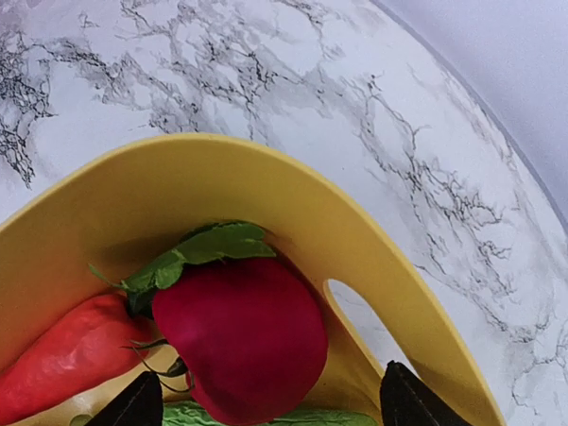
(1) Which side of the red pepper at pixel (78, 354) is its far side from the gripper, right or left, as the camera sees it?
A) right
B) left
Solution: B) left
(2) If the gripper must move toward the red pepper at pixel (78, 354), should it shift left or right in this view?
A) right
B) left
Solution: B) left
